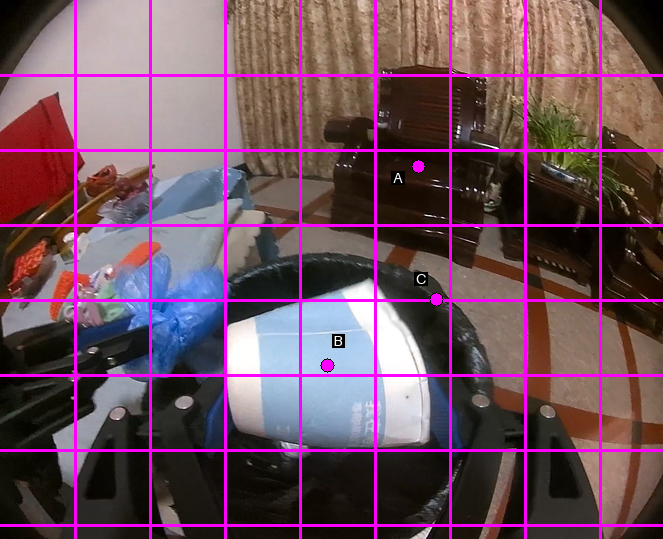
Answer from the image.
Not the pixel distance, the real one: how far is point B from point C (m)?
0.21 m

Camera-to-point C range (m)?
0.26 m

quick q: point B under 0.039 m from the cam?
no

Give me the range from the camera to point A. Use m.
1.27 m

